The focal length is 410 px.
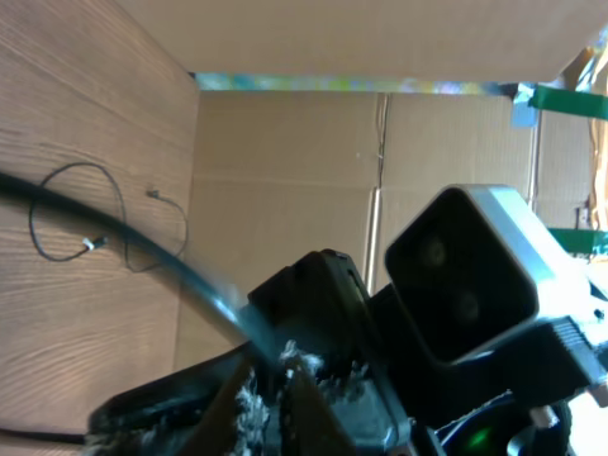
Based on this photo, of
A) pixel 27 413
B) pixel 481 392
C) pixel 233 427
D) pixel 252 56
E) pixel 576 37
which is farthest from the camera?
pixel 252 56

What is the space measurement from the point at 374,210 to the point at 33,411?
2.309 ft

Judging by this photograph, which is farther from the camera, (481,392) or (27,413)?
(27,413)

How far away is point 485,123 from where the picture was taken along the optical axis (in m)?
0.881

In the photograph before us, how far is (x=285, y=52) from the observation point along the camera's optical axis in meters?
0.803

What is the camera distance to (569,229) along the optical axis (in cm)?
85.7

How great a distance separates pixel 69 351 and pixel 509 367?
0.651 m

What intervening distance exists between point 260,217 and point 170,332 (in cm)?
33.6

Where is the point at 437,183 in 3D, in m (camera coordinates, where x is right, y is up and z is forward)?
(0.280, 0.095, 0.889)

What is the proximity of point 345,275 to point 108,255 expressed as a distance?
622 millimetres

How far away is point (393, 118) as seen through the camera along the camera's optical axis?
910 mm

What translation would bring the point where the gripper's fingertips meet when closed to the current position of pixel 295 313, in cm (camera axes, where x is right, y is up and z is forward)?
(0.4, 0.1, 6.5)

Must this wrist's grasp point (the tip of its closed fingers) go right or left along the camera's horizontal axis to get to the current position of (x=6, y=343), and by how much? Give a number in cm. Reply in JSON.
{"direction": "left", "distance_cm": 36.7}

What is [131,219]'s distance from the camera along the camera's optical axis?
741 millimetres

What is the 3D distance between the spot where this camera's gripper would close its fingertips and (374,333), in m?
0.069

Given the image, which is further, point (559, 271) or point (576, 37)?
point (576, 37)

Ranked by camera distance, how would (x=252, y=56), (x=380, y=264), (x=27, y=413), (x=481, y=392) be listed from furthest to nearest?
(x=380, y=264)
(x=252, y=56)
(x=27, y=413)
(x=481, y=392)

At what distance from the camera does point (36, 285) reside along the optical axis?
52.8cm

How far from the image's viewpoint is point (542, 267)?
0.378 feet

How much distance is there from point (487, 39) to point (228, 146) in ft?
1.863

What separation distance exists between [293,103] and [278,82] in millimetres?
57

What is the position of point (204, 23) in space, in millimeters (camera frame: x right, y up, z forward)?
(-174, 358, 706)

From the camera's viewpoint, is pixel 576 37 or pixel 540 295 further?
pixel 576 37

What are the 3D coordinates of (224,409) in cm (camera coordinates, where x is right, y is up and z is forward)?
(-1.3, -2.9, 6.5)

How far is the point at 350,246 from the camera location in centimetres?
91.4

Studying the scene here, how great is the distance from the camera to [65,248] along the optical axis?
1.892ft

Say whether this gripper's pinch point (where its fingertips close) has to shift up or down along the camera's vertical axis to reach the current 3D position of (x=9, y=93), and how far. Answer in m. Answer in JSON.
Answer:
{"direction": "up", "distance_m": 0.196}
